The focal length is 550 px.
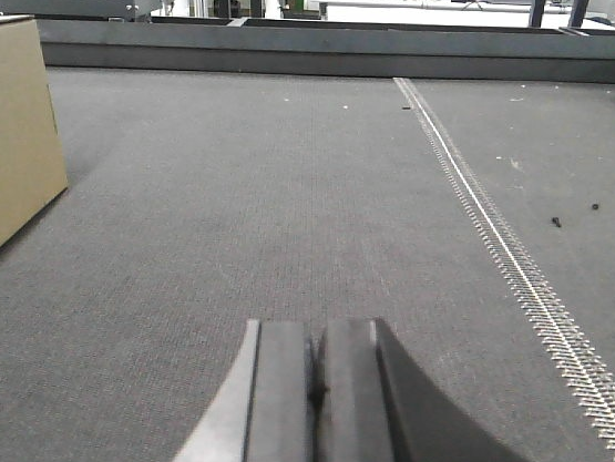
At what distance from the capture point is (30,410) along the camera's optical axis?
271 mm

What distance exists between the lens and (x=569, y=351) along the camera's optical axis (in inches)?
13.01

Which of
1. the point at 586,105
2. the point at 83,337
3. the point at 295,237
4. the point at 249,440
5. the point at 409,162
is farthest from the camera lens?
the point at 586,105

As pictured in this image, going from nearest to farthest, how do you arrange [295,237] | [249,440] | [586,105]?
1. [249,440]
2. [295,237]
3. [586,105]

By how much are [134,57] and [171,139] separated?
35.9 cm

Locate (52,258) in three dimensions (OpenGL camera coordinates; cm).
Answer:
(-18.4, -2.0, -39.9)

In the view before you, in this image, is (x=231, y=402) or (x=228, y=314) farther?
(x=228, y=314)

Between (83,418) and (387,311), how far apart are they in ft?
0.607

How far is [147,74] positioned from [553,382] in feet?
2.612

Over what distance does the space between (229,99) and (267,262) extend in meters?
0.459

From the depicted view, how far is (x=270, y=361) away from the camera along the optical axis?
0.095m

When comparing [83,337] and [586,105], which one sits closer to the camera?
[83,337]

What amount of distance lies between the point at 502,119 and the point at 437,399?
28.42 inches

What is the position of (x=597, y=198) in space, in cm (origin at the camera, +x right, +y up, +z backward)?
(27.5, 3.1, -52.0)

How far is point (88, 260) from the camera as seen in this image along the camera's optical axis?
396 millimetres

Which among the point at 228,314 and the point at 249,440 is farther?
the point at 228,314

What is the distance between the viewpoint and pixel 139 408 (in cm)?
27.9

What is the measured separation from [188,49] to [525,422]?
81.3 centimetres

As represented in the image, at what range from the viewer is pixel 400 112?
0.768m

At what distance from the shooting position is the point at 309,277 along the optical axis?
39.0 cm

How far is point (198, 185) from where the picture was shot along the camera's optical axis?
1.720 feet

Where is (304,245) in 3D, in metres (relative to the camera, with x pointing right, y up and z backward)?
(-0.003, -0.011, -0.429)

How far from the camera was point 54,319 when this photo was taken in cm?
33.9
